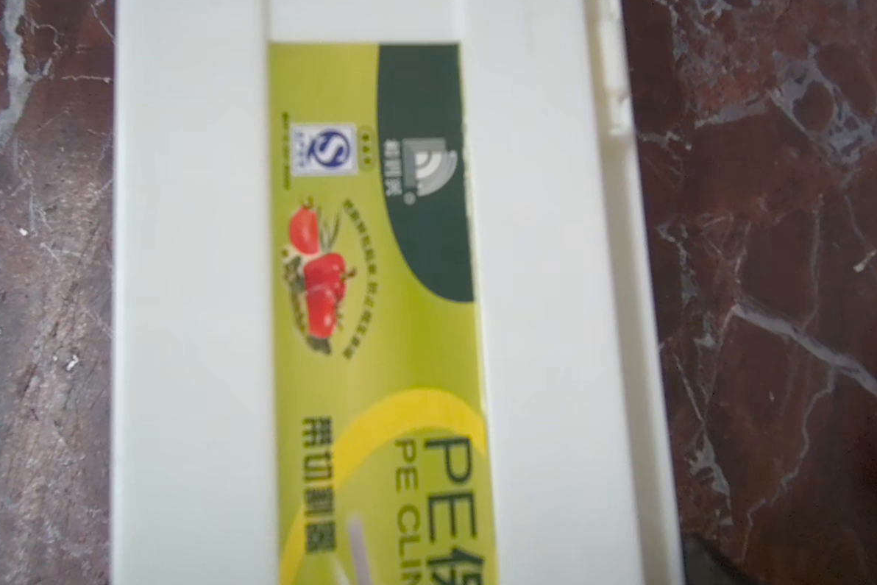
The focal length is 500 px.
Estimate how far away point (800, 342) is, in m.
0.183
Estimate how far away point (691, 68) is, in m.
0.194
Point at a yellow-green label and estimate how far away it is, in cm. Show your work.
Position in the image: (379, 361)
Opposite edges: (275, 377), (481, 373)
Apparent size = √((481 - 275)² + (377 - 373)²) = 206 px
True size ≈ 3.1 cm
Depth = focal length · true size / apparent size = 500 · 3.1 / 206 = 7.5 cm
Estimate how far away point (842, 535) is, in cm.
17.5
